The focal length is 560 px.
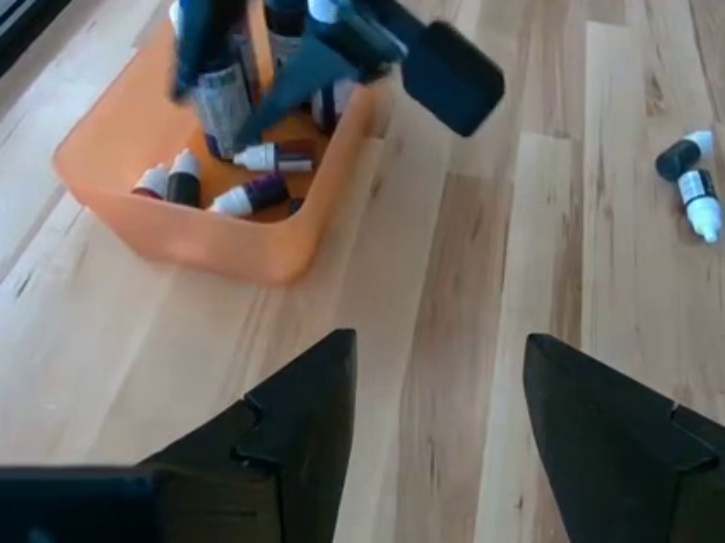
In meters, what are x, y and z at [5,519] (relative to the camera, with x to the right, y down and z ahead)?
(-0.022, 0.016, 0.036)

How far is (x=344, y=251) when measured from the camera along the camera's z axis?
320 mm

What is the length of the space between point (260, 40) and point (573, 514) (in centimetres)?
34.0

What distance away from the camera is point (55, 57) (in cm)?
41.2

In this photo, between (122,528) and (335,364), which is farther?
(335,364)

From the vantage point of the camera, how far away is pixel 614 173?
351 millimetres

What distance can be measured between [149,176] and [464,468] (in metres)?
0.236

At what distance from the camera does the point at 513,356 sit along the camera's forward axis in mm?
284

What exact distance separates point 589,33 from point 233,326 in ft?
1.185

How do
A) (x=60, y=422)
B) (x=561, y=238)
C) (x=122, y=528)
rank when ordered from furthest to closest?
(x=561, y=238), (x=60, y=422), (x=122, y=528)

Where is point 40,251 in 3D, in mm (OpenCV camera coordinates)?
(-180, -11, 322)

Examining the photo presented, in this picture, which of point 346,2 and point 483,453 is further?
point 483,453

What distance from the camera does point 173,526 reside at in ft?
0.119

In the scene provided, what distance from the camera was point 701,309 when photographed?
0.296 meters

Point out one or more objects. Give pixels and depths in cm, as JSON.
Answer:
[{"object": "orange tray", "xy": [200, 234], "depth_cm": 27.6}, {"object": "dark bottle", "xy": [691, 183], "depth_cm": 32.5}]

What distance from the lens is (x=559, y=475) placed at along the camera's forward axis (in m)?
0.088

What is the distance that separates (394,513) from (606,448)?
19.1 cm

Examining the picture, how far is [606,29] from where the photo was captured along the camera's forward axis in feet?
1.422
